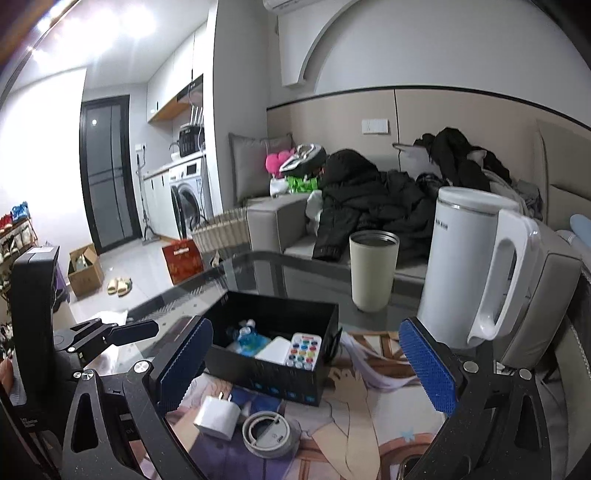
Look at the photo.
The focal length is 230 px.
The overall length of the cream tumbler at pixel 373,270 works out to 0.147 m.
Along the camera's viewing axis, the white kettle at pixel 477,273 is 0.230 m out.
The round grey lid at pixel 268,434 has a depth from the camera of 0.175 m.
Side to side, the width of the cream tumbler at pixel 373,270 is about 0.075 m.
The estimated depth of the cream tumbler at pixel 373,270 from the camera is 0.345 m.
